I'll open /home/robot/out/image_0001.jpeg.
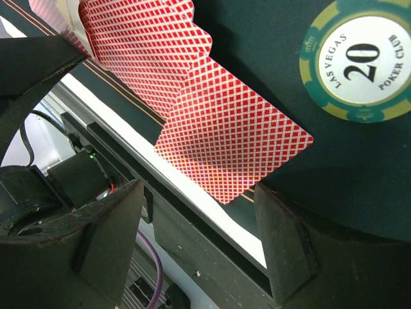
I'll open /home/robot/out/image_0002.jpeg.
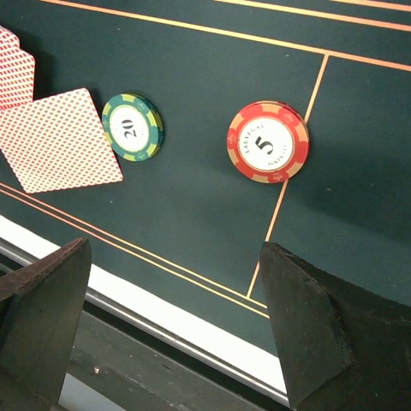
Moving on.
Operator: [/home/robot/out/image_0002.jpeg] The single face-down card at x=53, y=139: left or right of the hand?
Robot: Left.
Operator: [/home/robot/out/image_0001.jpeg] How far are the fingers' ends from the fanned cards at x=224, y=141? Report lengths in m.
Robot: Approximately 0.032 meters.
